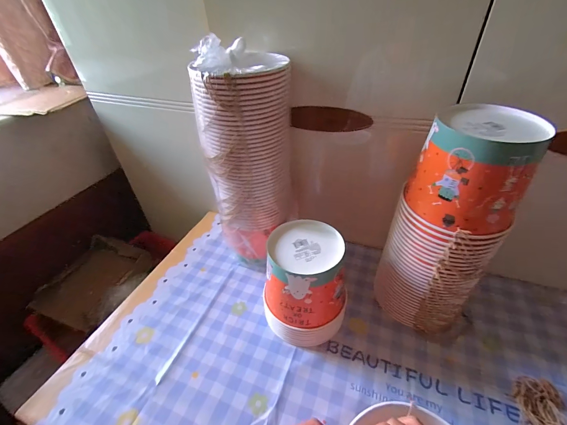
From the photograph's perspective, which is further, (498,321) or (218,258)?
(218,258)

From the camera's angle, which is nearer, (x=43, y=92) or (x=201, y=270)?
(x=201, y=270)

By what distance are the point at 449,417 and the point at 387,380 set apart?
0.097m

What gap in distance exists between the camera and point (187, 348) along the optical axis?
529 millimetres

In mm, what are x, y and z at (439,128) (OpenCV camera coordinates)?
(208, -112, 368)

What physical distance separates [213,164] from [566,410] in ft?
2.317

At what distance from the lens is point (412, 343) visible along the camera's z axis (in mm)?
517

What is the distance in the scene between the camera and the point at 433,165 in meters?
0.384

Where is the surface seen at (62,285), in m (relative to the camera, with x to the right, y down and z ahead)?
(-0.741, 0.246, 0.927)

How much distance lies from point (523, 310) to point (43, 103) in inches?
58.52

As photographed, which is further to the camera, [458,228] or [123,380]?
[123,380]

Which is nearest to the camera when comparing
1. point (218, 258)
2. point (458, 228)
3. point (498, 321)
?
point (458, 228)

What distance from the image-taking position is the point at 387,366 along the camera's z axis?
1.619 ft

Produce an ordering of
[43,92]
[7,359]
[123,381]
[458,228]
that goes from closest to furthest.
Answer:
[458,228]
[123,381]
[7,359]
[43,92]

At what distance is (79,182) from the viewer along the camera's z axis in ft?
3.442

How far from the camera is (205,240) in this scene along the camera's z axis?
2.533ft

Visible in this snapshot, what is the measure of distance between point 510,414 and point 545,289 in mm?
312

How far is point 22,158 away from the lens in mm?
841

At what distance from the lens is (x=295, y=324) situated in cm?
49.7

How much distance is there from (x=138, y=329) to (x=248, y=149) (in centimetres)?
43.1

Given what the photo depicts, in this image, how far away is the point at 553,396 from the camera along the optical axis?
433mm

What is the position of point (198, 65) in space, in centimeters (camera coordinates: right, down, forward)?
(-13.6, -23.5, 44.2)

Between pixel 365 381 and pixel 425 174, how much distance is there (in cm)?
36.1
